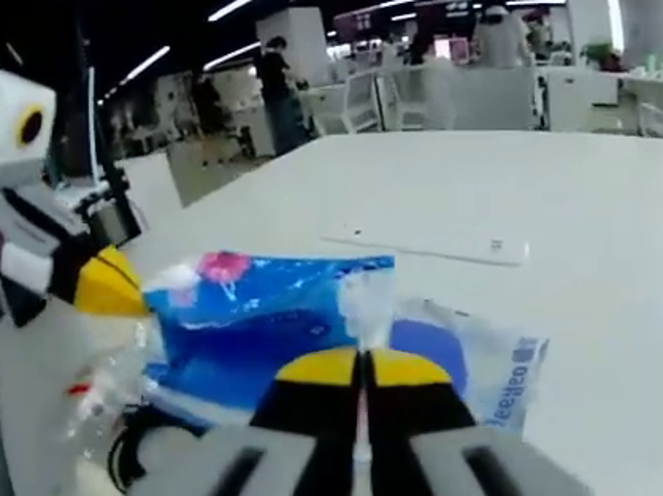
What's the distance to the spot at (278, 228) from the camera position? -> 55.8cm
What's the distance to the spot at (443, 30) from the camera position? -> 252.8cm
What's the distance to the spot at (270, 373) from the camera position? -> 14.7cm
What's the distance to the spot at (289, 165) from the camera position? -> 90.8cm
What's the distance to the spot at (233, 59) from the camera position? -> 507.1cm
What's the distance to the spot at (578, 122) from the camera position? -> 207.3cm
